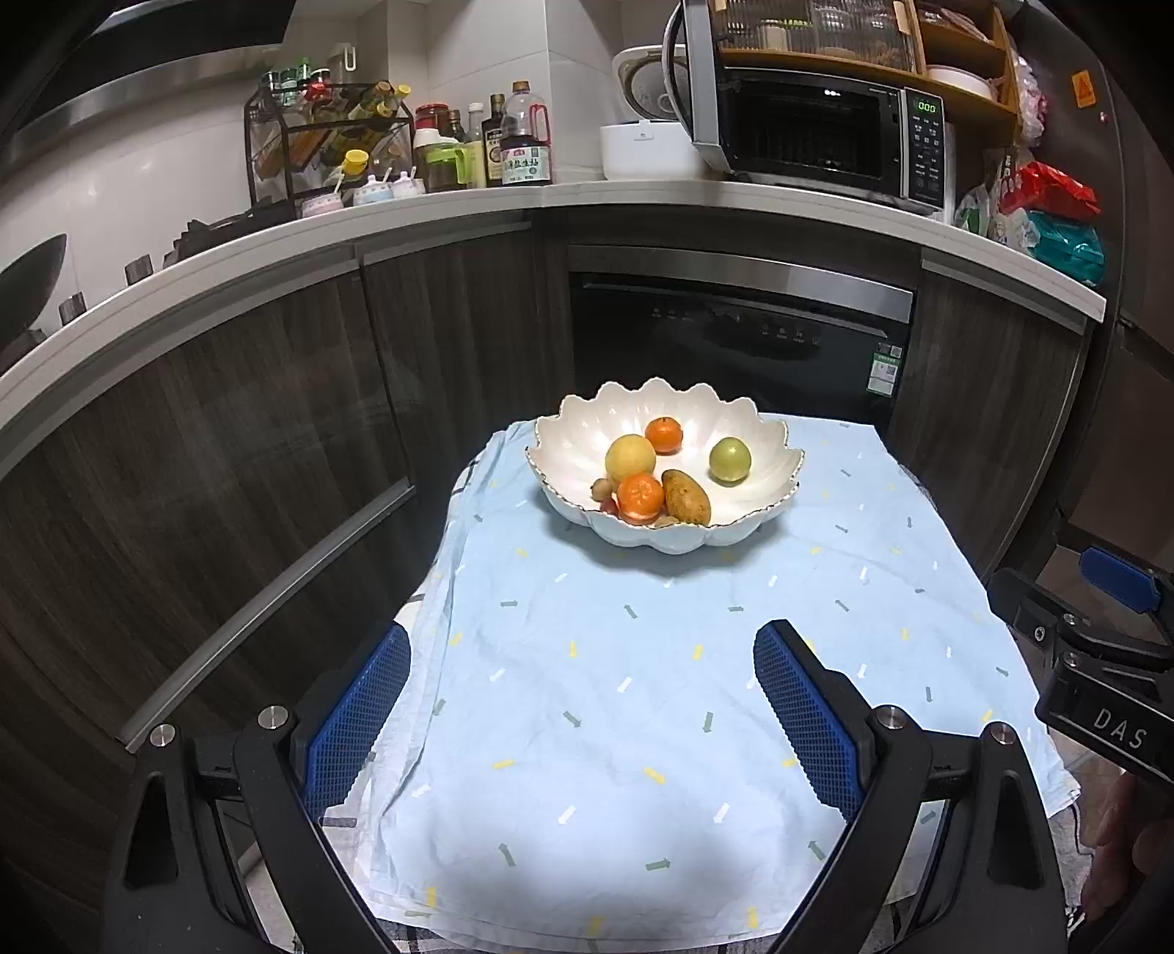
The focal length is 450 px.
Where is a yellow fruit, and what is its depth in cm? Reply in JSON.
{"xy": [629, 457], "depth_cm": 45.3}
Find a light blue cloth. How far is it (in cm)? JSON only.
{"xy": [624, 698], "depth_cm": 29.6}
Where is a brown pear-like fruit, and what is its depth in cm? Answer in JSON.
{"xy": [687, 497], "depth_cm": 40.5}
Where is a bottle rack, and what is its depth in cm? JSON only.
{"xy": [323, 155], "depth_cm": 65.5}
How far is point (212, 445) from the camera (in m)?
0.35
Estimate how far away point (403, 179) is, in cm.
69.6
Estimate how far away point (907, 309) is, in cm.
48.4
